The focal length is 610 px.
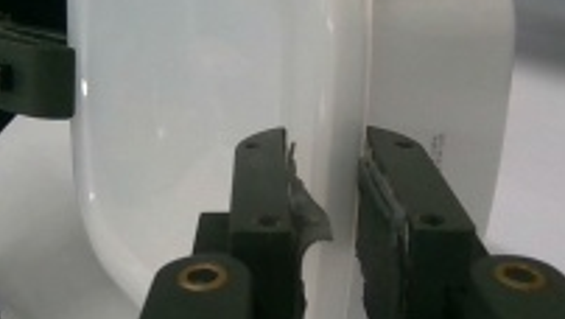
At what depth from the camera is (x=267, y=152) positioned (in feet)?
0.32

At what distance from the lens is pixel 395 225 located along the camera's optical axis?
80 millimetres

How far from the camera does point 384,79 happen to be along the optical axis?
0.13m

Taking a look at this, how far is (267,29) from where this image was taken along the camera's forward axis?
123mm

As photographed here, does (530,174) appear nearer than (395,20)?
No

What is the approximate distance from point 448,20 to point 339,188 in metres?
0.06

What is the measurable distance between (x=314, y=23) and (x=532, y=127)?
0.17 m

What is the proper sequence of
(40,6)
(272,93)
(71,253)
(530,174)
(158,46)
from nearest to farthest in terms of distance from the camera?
(272,93) < (158,46) < (530,174) < (71,253) < (40,6)

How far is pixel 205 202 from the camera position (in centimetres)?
17.1

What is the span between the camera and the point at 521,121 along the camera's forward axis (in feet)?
0.82

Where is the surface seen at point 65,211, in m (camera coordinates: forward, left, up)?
(0.400, 0.143, -0.034)

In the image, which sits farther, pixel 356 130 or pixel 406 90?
pixel 406 90

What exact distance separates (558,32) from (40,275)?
319 mm

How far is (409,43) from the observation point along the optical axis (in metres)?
0.13

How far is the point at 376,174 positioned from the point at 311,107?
18 millimetres

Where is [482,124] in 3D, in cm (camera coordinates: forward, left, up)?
(16.4, -5.4, 1.0)

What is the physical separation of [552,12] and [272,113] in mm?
196

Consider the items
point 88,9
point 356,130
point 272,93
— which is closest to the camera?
point 356,130

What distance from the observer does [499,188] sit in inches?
9.35

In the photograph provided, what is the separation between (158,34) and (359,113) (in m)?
0.09

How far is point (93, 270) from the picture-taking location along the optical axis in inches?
13.81

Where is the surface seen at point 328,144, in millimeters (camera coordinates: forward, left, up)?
(104, -8, 3)

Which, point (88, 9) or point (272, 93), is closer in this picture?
point (272, 93)
